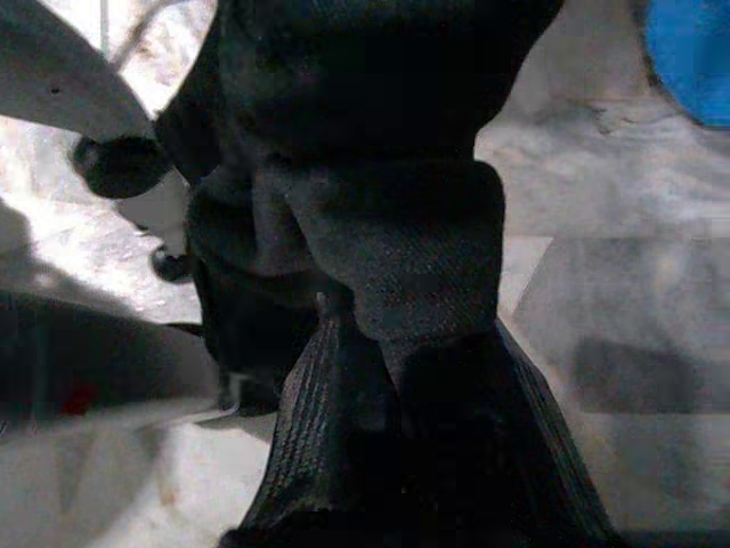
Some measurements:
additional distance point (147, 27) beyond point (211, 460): 24.5 cm
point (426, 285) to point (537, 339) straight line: 74.2 cm
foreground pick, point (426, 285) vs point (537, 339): point (426, 285)
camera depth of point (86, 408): 25.5 cm
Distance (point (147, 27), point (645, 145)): 99.3 cm
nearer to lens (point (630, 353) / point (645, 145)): point (630, 353)
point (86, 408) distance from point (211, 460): 47.6 cm
